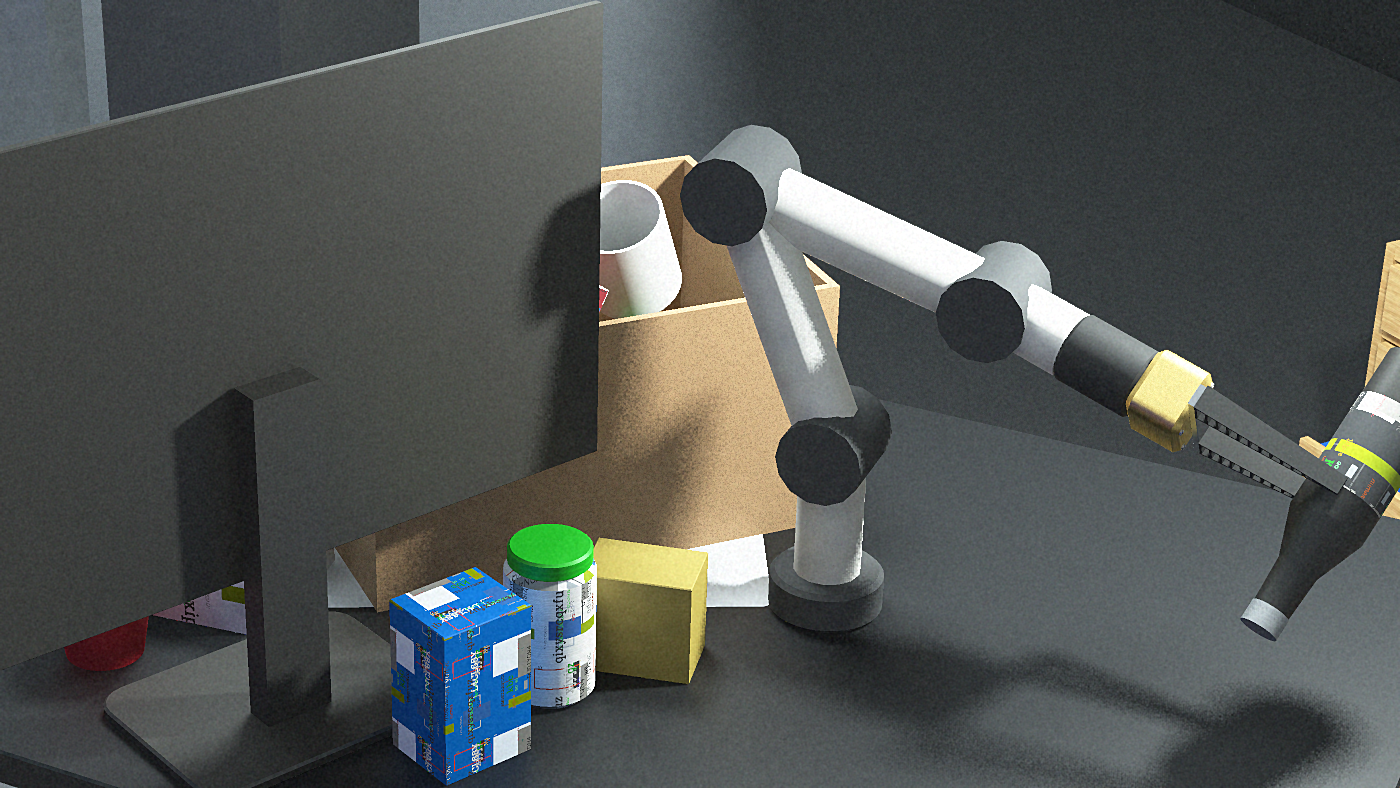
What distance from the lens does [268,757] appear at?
2.034 metres

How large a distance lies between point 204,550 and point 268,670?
0.108 metres

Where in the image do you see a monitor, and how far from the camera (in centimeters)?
[289,363], 199.0 centimeters

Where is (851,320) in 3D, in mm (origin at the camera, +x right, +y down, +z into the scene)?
(234, -114, 4349)

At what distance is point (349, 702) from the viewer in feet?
6.894

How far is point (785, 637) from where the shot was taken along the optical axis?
222.0cm

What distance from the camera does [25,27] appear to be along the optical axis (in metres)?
4.507

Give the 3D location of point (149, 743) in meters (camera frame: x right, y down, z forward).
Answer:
(-0.401, 0.254, 2.046)

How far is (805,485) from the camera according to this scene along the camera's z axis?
217.8 cm

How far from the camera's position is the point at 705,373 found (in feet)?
7.445

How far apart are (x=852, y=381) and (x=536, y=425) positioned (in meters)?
2.018

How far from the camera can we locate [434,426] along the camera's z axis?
210.4 centimetres

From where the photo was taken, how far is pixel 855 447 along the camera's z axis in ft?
7.060

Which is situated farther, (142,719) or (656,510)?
(656,510)

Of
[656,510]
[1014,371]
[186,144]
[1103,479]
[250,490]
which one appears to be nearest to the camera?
[186,144]

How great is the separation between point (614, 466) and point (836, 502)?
201 mm

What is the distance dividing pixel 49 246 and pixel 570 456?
524mm

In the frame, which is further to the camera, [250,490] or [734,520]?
[734,520]

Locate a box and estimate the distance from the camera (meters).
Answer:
(461, 675), 1.993 meters
